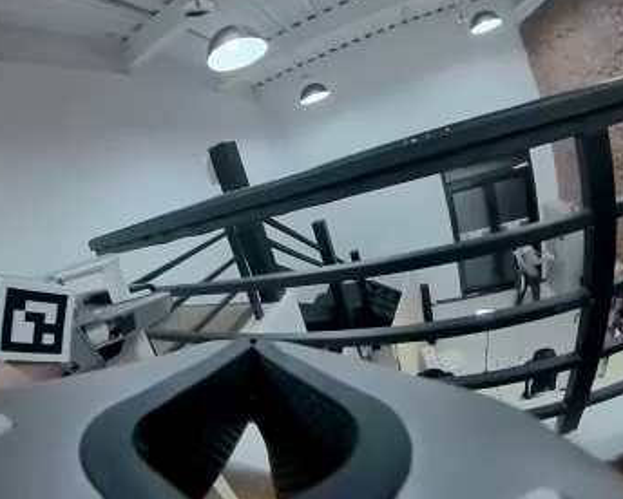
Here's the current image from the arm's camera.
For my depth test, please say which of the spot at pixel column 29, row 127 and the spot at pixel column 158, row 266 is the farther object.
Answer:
The spot at pixel column 158, row 266
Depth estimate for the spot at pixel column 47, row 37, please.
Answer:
1.3 meters
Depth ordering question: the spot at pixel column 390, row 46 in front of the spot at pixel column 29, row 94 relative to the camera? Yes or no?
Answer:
No
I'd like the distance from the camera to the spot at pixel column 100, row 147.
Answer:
2.0 meters
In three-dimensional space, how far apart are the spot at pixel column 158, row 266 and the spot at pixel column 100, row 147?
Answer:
1.3 meters
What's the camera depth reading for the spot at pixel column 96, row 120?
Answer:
1.9 meters
